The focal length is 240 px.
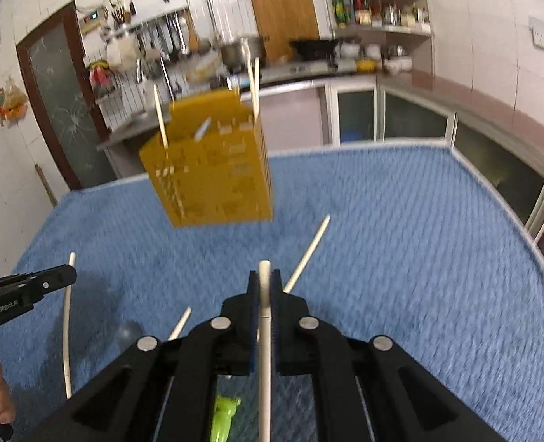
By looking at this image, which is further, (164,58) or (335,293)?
(164,58)

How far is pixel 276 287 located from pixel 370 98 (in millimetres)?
1354

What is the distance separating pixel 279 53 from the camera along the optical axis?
1321 mm

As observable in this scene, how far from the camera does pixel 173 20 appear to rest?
0.98 metres

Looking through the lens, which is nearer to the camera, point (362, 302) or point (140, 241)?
point (362, 302)

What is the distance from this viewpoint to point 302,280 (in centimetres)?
24.4

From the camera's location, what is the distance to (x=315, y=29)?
125.3 cm

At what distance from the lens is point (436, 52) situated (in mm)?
984

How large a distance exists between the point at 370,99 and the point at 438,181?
1.04 metres

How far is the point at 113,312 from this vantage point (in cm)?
23.3

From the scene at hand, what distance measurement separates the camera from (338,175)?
14.83 inches

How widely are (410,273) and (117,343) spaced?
332mm

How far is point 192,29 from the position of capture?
106.9 centimetres

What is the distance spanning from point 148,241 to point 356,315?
296 mm

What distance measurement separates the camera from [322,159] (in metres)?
0.42

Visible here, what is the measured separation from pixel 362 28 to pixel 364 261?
5.363ft

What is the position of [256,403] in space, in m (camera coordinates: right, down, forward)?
(-0.011, 0.151, 0.155)

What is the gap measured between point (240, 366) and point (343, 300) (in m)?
0.18

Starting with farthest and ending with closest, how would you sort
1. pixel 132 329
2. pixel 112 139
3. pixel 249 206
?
pixel 112 139 → pixel 249 206 → pixel 132 329

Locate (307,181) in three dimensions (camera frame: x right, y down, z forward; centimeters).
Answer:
(5.7, -6.3, 37.6)

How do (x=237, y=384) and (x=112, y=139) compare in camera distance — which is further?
(x=112, y=139)

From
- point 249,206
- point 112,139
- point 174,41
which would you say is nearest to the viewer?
point 249,206

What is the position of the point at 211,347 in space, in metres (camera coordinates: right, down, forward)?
(-0.018, 0.038, 0.062)
